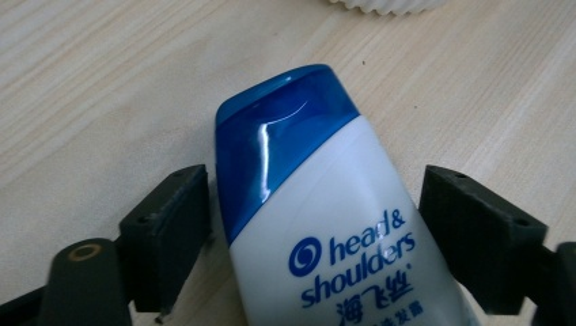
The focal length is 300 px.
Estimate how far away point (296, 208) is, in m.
0.074
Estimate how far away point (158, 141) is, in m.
0.108
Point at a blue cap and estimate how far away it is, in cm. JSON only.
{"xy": [279, 136], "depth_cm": 7.8}
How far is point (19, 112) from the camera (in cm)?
10.5
